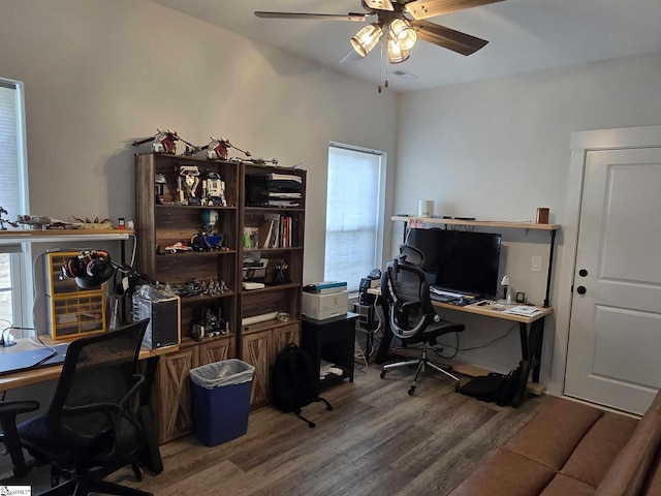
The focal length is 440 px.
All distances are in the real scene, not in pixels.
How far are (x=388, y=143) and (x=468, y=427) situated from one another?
285cm

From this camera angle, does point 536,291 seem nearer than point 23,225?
No

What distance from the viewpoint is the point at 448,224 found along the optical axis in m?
4.29

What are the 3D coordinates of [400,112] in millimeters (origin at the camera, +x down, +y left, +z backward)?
(-1452, -745, -4723)

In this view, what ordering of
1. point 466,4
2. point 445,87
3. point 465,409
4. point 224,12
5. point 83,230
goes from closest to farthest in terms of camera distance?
point 466,4
point 83,230
point 224,12
point 465,409
point 445,87

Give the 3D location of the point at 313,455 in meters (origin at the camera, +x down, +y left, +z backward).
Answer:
(1.27, 0.10, -2.71)

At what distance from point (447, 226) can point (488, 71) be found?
56.3 inches

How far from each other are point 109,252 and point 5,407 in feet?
3.88

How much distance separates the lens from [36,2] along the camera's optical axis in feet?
7.70

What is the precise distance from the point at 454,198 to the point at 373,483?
2.79m

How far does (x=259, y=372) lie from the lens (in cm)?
324

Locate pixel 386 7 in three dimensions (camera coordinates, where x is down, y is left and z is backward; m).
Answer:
(-1.11, -0.26, -2.04)

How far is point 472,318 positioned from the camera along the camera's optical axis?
4234mm

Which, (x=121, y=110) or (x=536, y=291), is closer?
(x=121, y=110)

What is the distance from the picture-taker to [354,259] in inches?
179

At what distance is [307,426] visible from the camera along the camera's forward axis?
3.05 m

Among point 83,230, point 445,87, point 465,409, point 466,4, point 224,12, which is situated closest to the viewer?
point 466,4

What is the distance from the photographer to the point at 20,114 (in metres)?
2.37

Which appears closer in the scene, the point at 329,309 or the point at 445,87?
the point at 329,309

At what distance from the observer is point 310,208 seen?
12.9 ft

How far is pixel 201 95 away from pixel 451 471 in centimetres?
291

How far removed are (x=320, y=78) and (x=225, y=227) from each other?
1.67 m

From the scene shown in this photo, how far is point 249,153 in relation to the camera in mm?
3387
